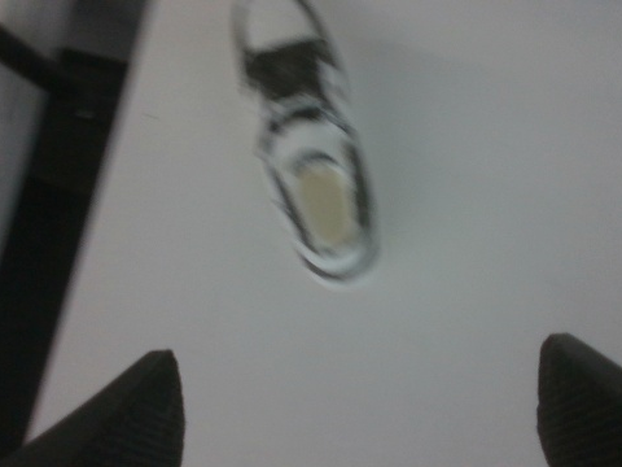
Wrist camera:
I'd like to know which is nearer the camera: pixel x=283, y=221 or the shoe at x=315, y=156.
The shoe at x=315, y=156
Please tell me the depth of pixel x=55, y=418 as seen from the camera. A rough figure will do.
34 centimeters
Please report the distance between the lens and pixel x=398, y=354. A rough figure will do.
32 centimeters
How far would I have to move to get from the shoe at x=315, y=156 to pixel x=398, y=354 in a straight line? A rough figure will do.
12 centimeters
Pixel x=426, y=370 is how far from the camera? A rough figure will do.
32 centimeters
